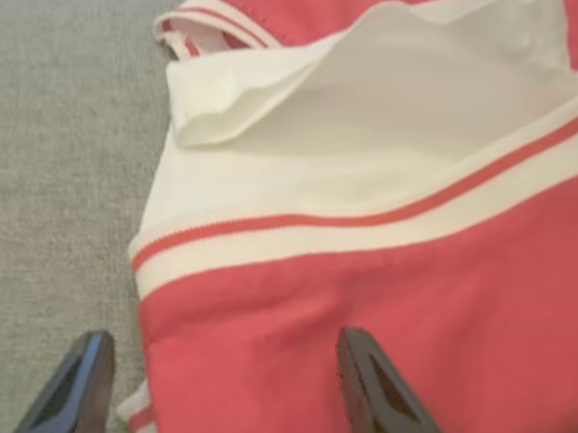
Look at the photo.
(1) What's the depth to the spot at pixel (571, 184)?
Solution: 0.15 metres.
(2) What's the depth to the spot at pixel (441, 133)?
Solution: 0.16 metres.
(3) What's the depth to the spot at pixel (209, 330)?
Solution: 0.11 metres.
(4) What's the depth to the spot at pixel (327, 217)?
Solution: 0.13 metres.
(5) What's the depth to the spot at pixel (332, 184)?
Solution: 0.15 metres.
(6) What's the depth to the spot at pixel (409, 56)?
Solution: 0.16 metres.
